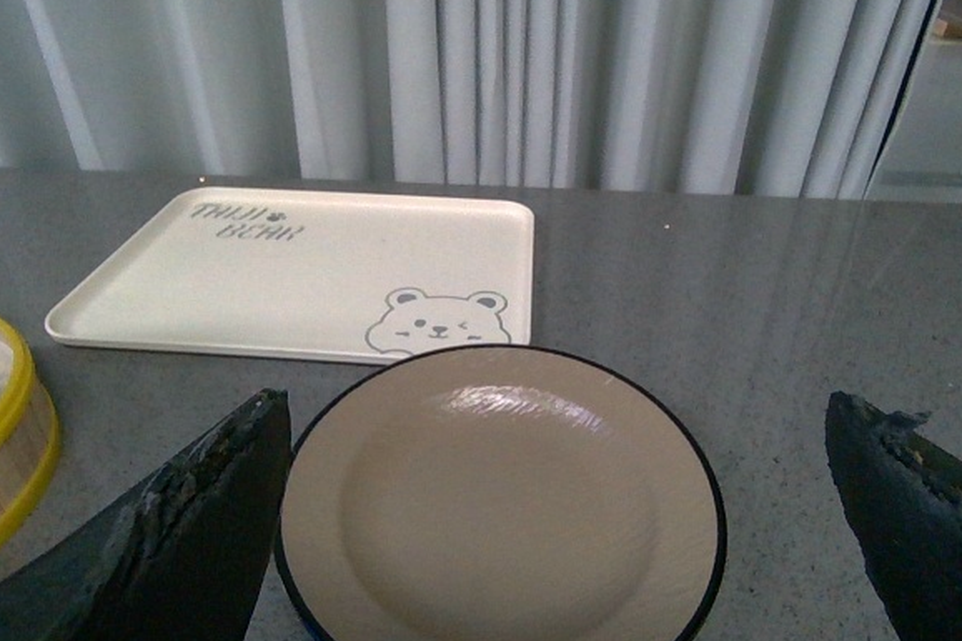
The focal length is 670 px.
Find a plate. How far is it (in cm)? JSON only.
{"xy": [498, 513], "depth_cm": 36.0}
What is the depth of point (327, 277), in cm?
58.3
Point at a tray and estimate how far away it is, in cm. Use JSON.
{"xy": [272, 280], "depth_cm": 57.5}
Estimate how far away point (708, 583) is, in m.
0.296
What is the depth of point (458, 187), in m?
0.752
